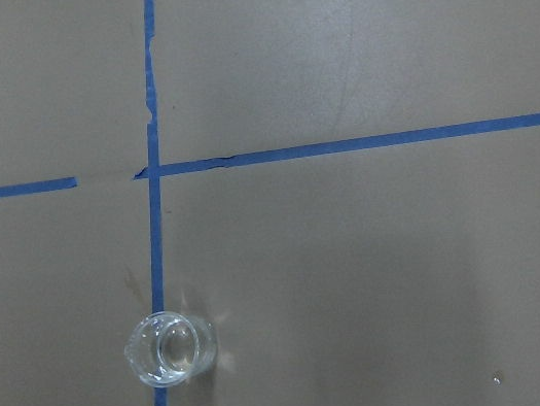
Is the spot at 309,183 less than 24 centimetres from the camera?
Nope.
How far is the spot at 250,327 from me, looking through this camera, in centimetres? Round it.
Looks like 38 centimetres.
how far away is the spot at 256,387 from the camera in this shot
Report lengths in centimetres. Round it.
Depth: 37 centimetres.
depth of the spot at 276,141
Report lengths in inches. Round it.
16 inches from the camera.
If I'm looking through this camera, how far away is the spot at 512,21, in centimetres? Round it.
That's 40 centimetres.
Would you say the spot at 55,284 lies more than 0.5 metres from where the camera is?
Nope.
